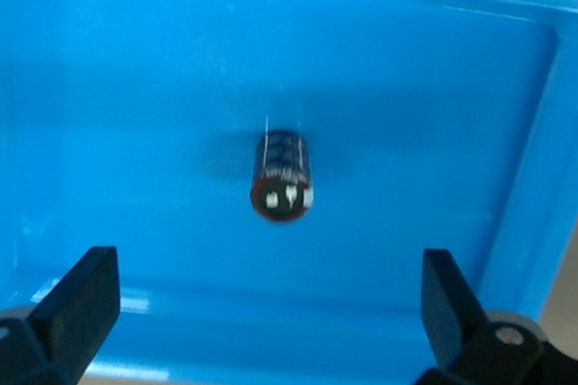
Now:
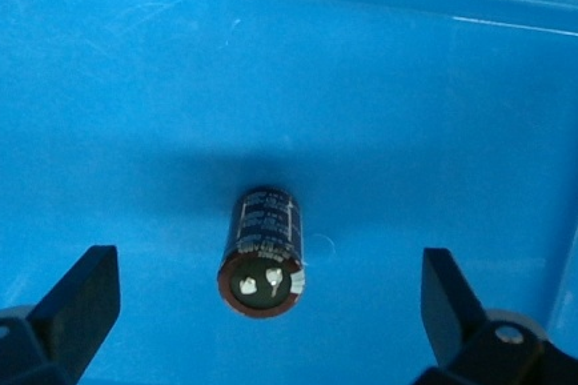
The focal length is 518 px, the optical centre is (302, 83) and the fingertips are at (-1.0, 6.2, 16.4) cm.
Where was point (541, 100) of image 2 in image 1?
[494, 68]
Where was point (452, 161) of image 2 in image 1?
[425, 114]
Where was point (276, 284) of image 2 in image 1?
[292, 198]
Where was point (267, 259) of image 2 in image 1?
[286, 181]
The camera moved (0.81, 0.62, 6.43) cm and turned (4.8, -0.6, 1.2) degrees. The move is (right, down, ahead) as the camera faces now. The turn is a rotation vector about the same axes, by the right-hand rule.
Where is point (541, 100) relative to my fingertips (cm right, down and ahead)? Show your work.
In image 1: (494, 68)
Lens distortion: small
With the camera's turn undone = (494, 68) rotated by (-4.8, 0.6, -1.2) degrees = (500, 107)
Disparity in x = 500 − 541 = -41 px
Pixels from centre = 500 − 302 = 198 px
Depth = (focal length × move right − pixels from centre × move ahead) ÷ disparity = (518 × 0.81 − 198 × 6.43) ÷ (-41) = (419.58 − 1273.14) ÷ (-41) = -853.56 ÷ (-41) = 20.8 cm
Right of the camera = (x − centre x) × depth ÷ focal length = (541 − 302) × 20.8 ÷ 518 = 9.6 cm
Down from the camera = (y − centre y) × depth ÷ focal length = (100 − 83) × 20.8 ÷ 518 = 0.7 cm
From the fingertips = (right, down, depth) − fingertips = (9.6, 0.7, 20.8) − (-1.0, 6.2, 16.4) = (10.6, -5.5, 4.4) cm
Between the fingers? no
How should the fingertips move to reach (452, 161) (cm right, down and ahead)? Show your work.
In image 1: (425, 114)
Lens distortion: small
With the camera's turn undone = (425, 114) rotated by (-4.8, 0.6, -1.2) degrees = (433, 155)
Disparity in x = 433 − 452 = -19 px
Pixels from centre = 433 − 302 = 131 px
Depth = (focal length × move right − pixels from centre × move ahead) ÷ disparity = (518 × 0.81 − 131 × 6.43) ÷ (-19) = (419.58 − 842.33) ÷ (-19) = -422.75 ÷ (-19) = 22.2 cm
Right of the camera = (x − centre x) × depth ÷ focal length = (452 − 302) × 22.2 ÷ 518 = 6.4 cm
Down from the camera = (y − centre y) × depth ÷ focal length = (161 − 83) × 22.2 ÷ 518 = 3.3 cm
From the fingertips = (right, down, depth) − fingertips = (6.4, 3.3, 22.2) − (-1.0, 6.2, 16.4) = (7.4, -2.9, 5.8) cm
Between the fingers? no
